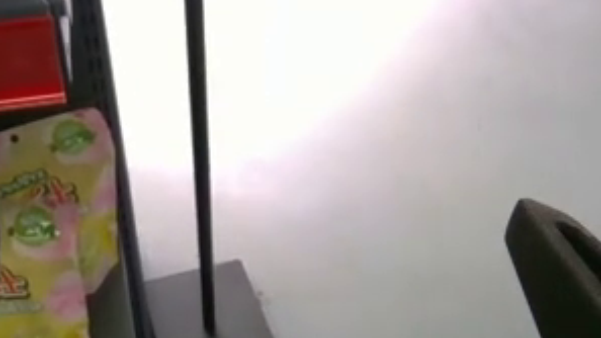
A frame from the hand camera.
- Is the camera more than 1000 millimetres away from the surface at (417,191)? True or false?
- True
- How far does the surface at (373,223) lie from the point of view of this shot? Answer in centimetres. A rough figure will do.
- 145 centimetres or so.
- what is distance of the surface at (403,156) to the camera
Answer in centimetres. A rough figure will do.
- About 160 centimetres.
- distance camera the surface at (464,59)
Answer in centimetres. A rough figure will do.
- It's roughly 187 centimetres from the lens.
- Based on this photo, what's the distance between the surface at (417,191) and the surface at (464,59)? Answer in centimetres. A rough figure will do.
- Roughly 50 centimetres.
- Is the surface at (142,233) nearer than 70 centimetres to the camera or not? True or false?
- False
